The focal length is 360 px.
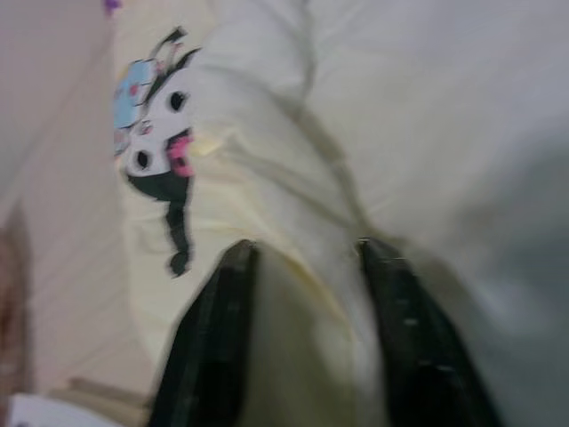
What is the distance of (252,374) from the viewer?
0.254 feet

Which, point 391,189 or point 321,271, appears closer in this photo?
point 321,271

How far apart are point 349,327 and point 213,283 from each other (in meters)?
0.03

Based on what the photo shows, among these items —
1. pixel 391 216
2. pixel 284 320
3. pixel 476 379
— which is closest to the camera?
pixel 476 379

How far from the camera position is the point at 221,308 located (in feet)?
0.25

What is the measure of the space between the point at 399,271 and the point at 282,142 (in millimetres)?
57

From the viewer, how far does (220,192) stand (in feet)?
0.38

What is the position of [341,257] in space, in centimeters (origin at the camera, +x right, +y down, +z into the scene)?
(1.4, 1.1, 9.5)

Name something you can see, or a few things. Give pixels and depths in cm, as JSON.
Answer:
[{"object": "cream printed bedding", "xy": [293, 213], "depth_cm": 10.2}]

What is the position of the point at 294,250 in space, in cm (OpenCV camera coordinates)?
(0.2, 1.0, 9.6)

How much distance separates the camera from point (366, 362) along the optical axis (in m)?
0.08

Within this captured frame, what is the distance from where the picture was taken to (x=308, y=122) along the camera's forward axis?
0.440 feet

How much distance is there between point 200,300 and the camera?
79mm

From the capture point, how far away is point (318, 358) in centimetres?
8.4

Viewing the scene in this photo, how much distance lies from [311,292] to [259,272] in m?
0.01

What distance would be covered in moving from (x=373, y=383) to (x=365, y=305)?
0.054ft

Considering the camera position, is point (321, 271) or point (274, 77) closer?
point (321, 271)

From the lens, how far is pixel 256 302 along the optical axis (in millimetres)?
88
